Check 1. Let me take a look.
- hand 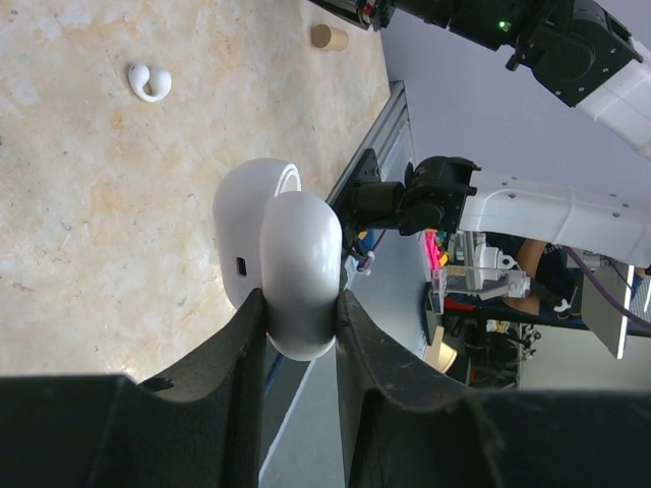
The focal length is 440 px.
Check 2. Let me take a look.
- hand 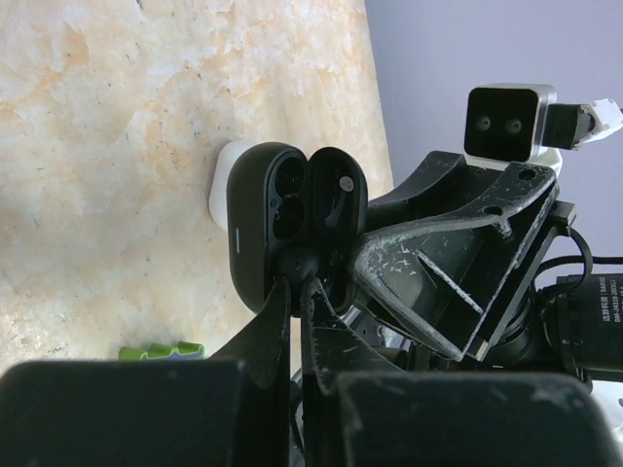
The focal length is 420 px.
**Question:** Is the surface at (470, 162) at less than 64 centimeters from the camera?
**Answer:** yes

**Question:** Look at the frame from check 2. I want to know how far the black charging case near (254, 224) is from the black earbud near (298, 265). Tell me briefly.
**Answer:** Roughly 2.1 centimeters.

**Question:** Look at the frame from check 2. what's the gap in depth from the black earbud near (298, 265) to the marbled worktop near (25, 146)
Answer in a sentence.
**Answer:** I'd say 4.6 centimeters.

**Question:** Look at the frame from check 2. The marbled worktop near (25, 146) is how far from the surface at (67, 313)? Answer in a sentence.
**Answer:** I'd say 8.4 centimeters.

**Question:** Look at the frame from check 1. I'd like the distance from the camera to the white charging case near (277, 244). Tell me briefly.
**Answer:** Estimated at 12.1 centimeters.

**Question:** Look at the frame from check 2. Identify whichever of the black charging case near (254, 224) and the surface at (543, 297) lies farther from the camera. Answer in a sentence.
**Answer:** The surface at (543, 297) is the farther one.

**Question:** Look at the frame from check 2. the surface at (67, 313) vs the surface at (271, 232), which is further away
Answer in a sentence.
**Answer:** The farther one is the surface at (67, 313).

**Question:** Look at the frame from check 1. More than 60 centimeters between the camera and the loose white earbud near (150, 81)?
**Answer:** no

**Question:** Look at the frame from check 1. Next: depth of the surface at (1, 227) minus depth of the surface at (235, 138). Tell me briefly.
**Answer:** Estimated -16.4 centimeters.

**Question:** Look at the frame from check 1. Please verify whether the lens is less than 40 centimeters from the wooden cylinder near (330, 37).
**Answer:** no

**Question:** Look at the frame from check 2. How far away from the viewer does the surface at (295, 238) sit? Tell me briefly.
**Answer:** Maybe 15.2 centimeters.

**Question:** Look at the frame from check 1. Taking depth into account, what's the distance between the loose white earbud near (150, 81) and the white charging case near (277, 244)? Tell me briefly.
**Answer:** Estimated: 21.2 centimeters.

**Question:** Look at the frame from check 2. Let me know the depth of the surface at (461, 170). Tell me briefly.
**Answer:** Looks like 23.5 centimeters.

